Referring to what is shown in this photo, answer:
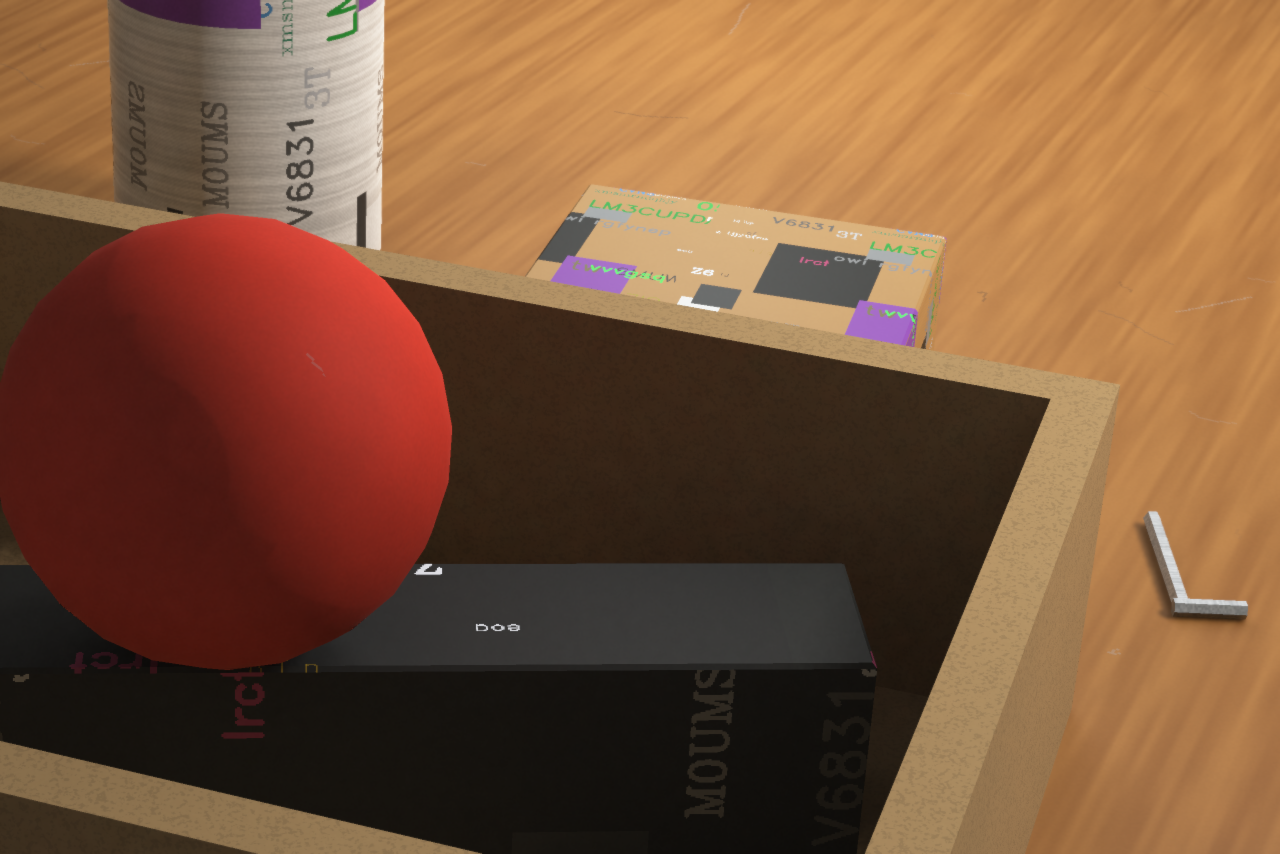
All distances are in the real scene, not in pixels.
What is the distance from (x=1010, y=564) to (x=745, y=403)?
0.305 ft

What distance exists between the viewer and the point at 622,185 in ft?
2.677

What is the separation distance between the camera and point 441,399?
47.6 cm

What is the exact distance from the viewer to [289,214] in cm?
71.4

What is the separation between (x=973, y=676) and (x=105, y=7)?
55.6 centimetres

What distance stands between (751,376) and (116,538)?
15.3cm

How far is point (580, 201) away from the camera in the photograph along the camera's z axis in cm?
68.0

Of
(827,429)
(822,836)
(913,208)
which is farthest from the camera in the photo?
(913,208)

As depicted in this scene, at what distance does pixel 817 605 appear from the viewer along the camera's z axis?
519 mm

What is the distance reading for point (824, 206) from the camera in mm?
810

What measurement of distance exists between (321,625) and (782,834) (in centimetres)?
10.3

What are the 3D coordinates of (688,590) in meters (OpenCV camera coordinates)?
(0.009, 0.030, 0.521)

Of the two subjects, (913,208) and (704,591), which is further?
(913,208)

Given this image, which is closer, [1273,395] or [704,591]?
[704,591]

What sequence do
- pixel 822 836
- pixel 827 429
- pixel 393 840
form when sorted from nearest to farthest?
pixel 393 840 → pixel 822 836 → pixel 827 429

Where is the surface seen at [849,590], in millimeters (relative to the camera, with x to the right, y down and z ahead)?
(39, 30, 524)

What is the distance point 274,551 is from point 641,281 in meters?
0.207

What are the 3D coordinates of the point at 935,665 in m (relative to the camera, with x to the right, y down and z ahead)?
(0.060, 0.049, 0.574)

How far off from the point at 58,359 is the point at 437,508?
6.8cm

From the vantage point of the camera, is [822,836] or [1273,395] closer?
[822,836]

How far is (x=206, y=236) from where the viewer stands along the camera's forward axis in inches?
18.19

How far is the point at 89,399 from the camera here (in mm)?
449

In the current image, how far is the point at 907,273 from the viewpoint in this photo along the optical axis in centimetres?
65.3
